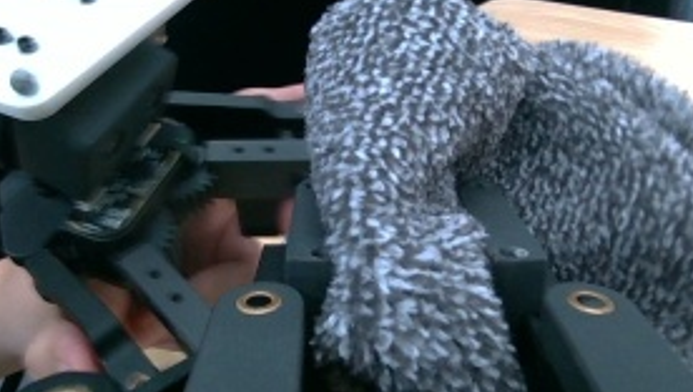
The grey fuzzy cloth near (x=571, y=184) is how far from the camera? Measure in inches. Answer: 4.2 in.
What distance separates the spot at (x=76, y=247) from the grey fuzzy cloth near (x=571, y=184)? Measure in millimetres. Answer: 130 mm.
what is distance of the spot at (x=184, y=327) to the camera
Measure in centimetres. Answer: 14.3 cm.
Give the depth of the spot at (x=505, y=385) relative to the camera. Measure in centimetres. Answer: 6.9 cm.
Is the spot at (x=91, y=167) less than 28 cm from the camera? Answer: Yep.
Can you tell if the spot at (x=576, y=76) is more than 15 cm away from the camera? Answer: Nope.
